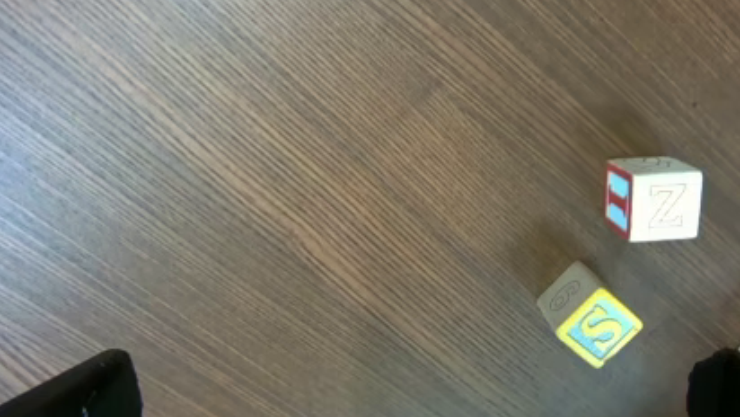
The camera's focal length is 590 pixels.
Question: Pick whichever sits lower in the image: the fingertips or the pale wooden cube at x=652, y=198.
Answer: the fingertips

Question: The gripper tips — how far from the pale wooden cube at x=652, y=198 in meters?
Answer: 0.178 m

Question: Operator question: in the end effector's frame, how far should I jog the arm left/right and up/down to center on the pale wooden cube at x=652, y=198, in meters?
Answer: right 0.095 m; down 0.043 m

